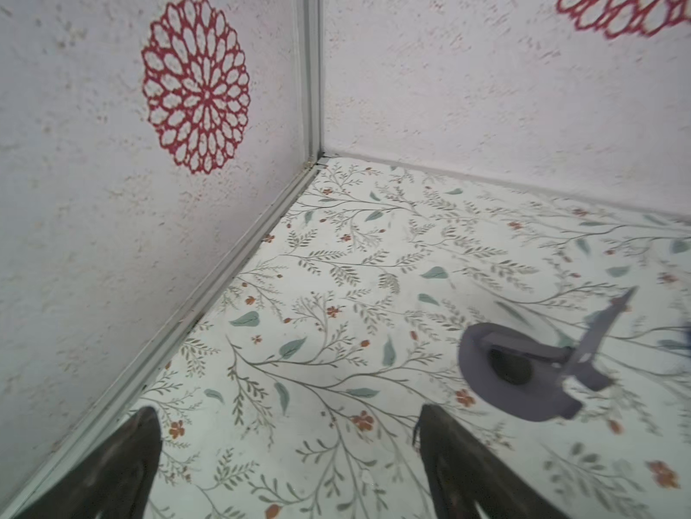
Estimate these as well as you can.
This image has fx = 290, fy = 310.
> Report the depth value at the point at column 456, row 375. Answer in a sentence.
The estimated depth of the point at column 456, row 375 from the camera is 0.287 m.
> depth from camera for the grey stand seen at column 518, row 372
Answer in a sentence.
In this image, the depth of the grey stand seen at column 518, row 372 is roughly 0.291 m.
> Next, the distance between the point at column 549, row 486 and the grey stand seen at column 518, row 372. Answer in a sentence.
The distance from the point at column 549, row 486 to the grey stand seen at column 518, row 372 is 0.078 m.
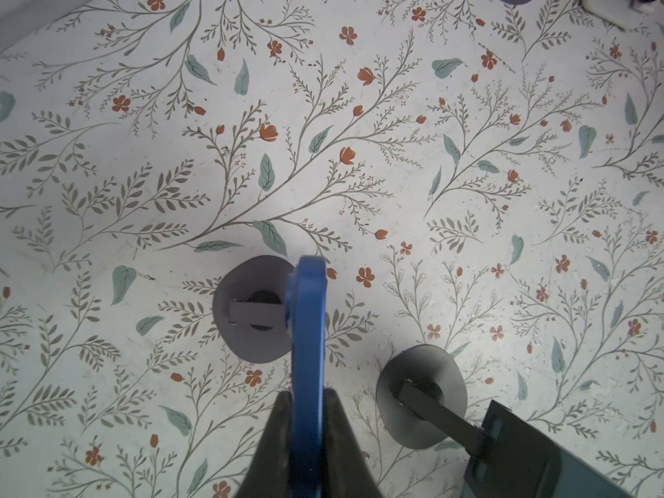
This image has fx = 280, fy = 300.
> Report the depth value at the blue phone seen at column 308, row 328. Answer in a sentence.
The estimated depth of the blue phone seen at column 308, row 328 from the camera is 0.065 m.
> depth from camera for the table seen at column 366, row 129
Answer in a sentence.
In this image, the depth of the table seen at column 366, row 129 is roughly 0.261 m.
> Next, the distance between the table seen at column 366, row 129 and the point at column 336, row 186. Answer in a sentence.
The distance from the table seen at column 366, row 129 to the point at column 336, row 186 is 0.058 m.
